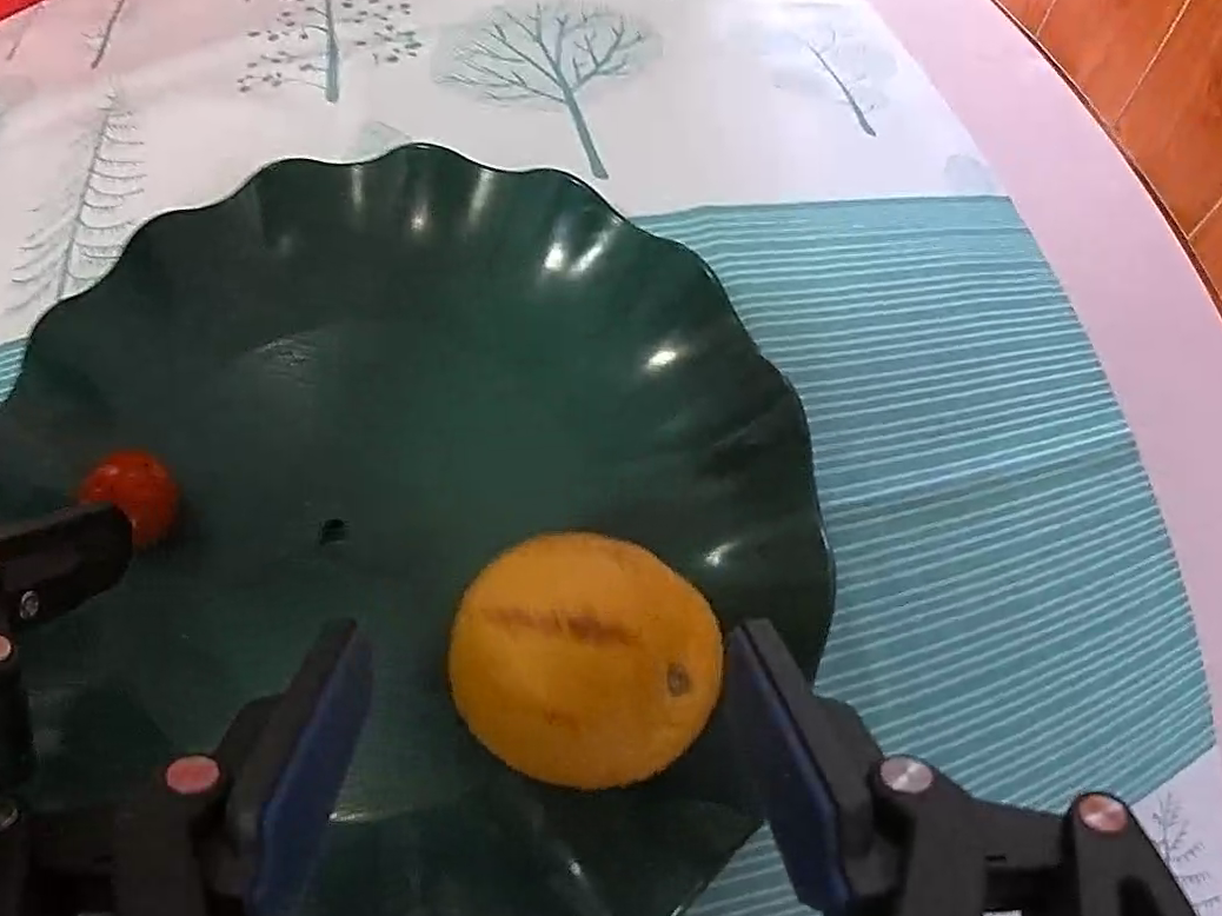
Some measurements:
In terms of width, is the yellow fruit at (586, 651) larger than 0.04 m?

Yes.

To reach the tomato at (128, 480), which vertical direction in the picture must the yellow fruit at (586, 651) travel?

Up.

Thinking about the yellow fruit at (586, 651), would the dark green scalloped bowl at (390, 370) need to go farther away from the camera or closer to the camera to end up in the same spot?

Closer.

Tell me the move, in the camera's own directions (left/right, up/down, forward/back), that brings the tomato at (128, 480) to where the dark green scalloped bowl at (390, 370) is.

Right: 0.065 m; up: 0.030 m; forward: 0.032 m.

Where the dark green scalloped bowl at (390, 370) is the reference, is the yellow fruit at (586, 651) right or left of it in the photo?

Right.

